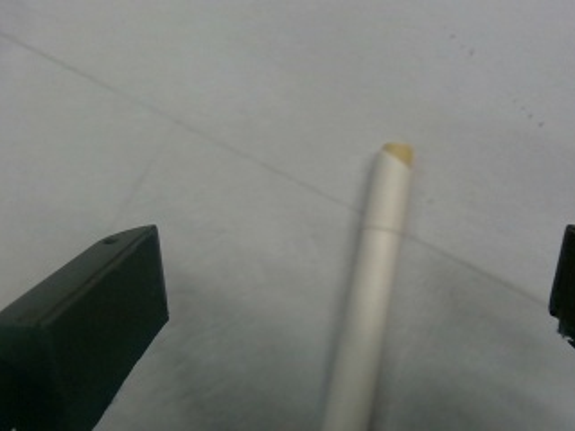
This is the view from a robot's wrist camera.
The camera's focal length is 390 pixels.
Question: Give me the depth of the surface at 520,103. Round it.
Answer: The camera is 13 centimeters from the surface at 520,103.

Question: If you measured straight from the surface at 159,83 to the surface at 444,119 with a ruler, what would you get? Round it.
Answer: roughly 10 centimeters

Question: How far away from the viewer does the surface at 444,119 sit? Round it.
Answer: I'd say 13 centimeters.

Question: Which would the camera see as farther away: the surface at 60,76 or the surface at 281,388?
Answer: That's the surface at 60,76.

